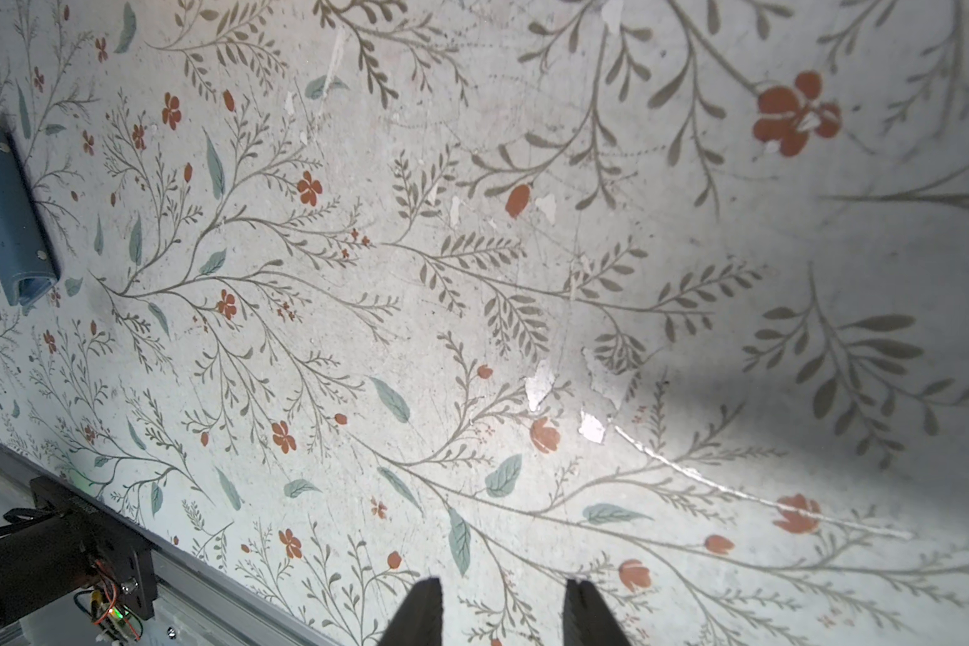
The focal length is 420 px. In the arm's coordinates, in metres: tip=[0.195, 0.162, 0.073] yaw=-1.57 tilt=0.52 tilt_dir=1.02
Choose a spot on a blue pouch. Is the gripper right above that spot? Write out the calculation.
Blue pouch: pixel (14, 222)
Going straight down, the gripper lands at: (592, 474)
Error right in the picture ≈ -0.414 m
Error up in the picture ≈ 0.098 m
Picture right, in the arm's axes = (cos(yaw), sin(yaw)) = (cos(-1.57), sin(-1.57)) = (0.001, -1.000)
Picture up, in the arm's axes = (-sin(yaw), cos(yaw)) = (1.000, 0.001)
Move = error right * picture right + error up * picture up = -0.414 * (0.001, -1.000) + 0.098 * (1.000, 0.001) = (0.098, 0.414) m
Goal = tip + move = (0.195, 0.162) + (0.098, 0.414) = (0.293, 0.576) m
Length of the move = sqrt(0.098^2 + 0.414^2) = 0.425 m
Lined up (within 0.02 m)? 0.425 >= 0.02, so no
